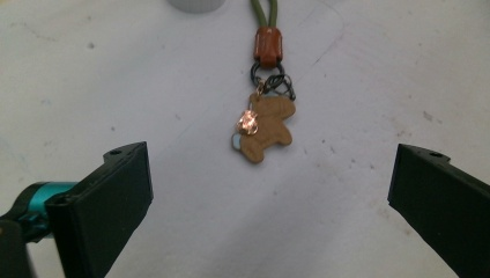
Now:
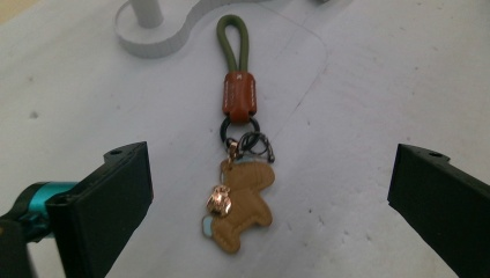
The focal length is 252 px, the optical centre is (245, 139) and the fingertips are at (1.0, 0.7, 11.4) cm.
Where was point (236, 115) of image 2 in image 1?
[266, 59]
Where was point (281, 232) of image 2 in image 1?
[298, 154]
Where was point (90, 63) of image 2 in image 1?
[140, 11]
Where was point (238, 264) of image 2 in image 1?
[261, 174]
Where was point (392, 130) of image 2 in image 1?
[396, 88]
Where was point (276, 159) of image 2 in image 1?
[297, 98]
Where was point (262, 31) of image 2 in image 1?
[289, 1]
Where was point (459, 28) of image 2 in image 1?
[459, 17]
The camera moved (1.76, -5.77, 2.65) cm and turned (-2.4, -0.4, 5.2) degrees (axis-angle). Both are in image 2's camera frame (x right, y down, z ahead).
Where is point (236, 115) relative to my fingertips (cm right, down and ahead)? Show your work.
Same point in image 1: (266, 59)
Lens distortion: small
Corrected for the turn = (266, 59) rotated by (2.4, 0.4, -5.2) degrees = (260, 45)
Parallax in y = 45 − 115 = -70 px
Pixels from centre = 45 − 139 = -94 px
Depth = (focal length × move down − pixels from centre × move ahead) ÷ parallax = (252 × (-5.77) − (-94) × 2.65) ÷ (-70) = (-1454.04 − (-249.1)) ÷ (-70) = -1204.94 ÷ (-70) = 17.2 cm
Right of the camera = (x − centre x) × depth ÷ focal length = (236 − 245) × 17.2 ÷ 252 = -0.6 cm
Down from the camera = (y − centre y) × depth ÷ focal length = (115 − 139) × 17.2 ÷ 252 = -1.6 cm
Offset = (right, down, depth) − fingertips = (-0.6, -1.6, 17.2) − (1.0, 0.7, 11.4) = (-1.6, -2.3, 5.8) cm
Would the fingertips close on that exact spot? no
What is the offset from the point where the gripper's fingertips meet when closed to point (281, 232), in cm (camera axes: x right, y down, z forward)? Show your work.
Same point in image 1: (298, 154)
Lens distortion: small
Corrected for the turn = (298, 154) rotated by (2.4, 0.4, -5.2) degrees = (300, 139)
Parallax in y = 139 − 232 = -93 px
Pixels from centre = 139 − 139 = 0 px
Depth = (focal length × move down − pixels from centre × move ahead) ÷ parallax = (252 × (-5.77) − 0 × 2.65) ÷ (-93) = (-1454.04 − 0) ÷ (-93) = -1454.04 ÷ (-93) = 15.6 cm
Right of the camera = (x − centre x) × depth ÷ focal length = (281 − 245) × 15.6 ÷ 252 = 2.2 cm
Down from the camera = (y − centre y) × depth ÷ focal length = (232 − 139) × 15.6 ÷ 252 = 5.8 cm
Offset = (right, down, depth) − fingertips = (2.2, 5.8, 15.6) − (1.0, 0.7, 11.4) = (1.2, 5.1, 4.2) cm
Would the fingertips close on that exact spot? no
